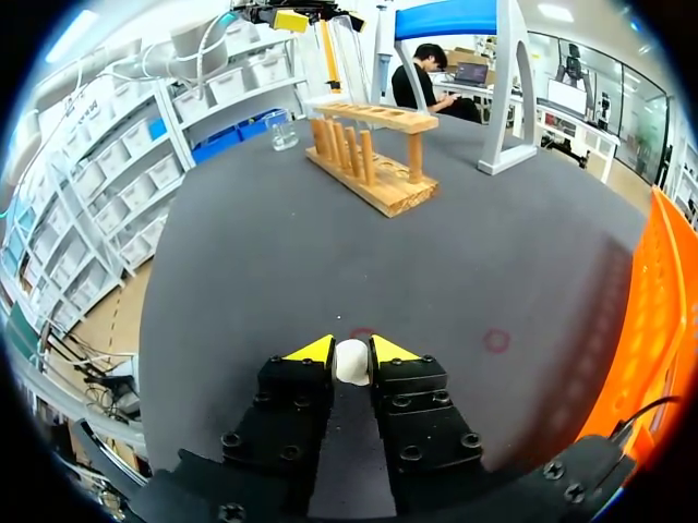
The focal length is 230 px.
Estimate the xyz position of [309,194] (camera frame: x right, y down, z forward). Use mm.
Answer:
(-55, -75, 277)

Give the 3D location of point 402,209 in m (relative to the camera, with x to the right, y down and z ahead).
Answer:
(0.048, -0.044, 0.219)

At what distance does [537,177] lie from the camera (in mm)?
234

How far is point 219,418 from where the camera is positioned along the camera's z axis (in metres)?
0.106

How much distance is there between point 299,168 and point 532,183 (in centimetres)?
34.9

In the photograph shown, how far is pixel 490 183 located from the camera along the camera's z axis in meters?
0.235

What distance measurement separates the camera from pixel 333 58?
54.31 inches

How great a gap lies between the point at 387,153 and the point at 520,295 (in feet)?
0.928

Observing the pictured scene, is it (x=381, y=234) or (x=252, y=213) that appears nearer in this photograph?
(x=381, y=234)

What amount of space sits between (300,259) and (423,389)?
0.504ft

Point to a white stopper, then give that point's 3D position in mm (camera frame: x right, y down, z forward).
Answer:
(351, 363), at (-1, 48, 94)

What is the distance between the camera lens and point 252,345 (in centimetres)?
14.5

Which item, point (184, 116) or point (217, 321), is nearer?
point (217, 321)

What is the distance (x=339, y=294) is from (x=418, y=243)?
7.8cm

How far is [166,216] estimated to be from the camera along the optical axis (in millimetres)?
1459

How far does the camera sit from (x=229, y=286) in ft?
0.623

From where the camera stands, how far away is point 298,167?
0.351 meters

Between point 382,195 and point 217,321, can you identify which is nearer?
point 217,321
